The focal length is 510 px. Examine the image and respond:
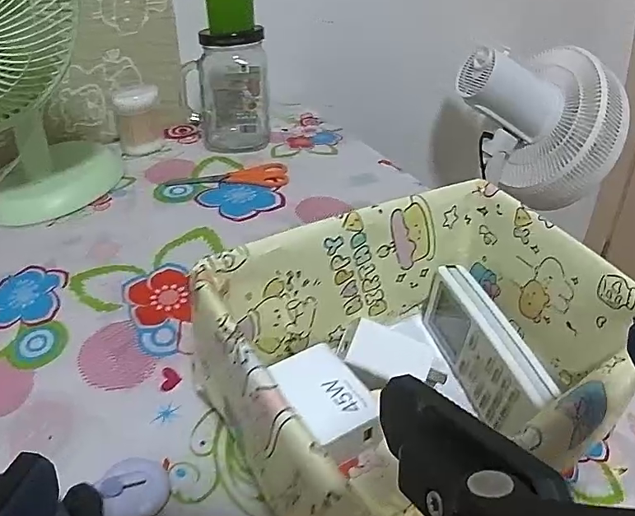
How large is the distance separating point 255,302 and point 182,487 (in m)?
0.104

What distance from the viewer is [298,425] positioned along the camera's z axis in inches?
6.26

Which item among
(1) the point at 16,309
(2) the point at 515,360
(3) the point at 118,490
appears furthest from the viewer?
(1) the point at 16,309

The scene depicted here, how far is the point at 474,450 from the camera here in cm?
7.8

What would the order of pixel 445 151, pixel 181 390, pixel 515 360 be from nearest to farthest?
1. pixel 515 360
2. pixel 181 390
3. pixel 445 151

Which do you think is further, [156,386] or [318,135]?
[318,135]

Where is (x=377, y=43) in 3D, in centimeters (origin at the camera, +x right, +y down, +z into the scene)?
(9.9, -33.6, 73.8)

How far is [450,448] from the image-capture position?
83 millimetres

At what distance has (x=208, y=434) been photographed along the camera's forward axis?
0.265m

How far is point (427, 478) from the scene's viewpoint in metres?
0.078

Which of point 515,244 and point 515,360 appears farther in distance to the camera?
point 515,244

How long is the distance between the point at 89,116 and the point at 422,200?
0.487m

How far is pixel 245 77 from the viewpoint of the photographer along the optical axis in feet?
1.718

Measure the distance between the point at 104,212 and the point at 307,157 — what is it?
0.227 meters

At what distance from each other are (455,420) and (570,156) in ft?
2.333

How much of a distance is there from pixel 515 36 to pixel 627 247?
25.35 inches

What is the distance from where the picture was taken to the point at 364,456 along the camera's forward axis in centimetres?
23.7

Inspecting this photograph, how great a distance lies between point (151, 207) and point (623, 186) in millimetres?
1152

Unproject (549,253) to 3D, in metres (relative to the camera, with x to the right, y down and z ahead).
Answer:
(0.133, -0.005, 0.269)

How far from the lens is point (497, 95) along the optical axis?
0.687m

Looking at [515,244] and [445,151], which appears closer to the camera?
[515,244]

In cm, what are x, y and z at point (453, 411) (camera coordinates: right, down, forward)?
(2.6, 2.8, 8.9)

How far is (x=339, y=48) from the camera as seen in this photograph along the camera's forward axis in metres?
0.715
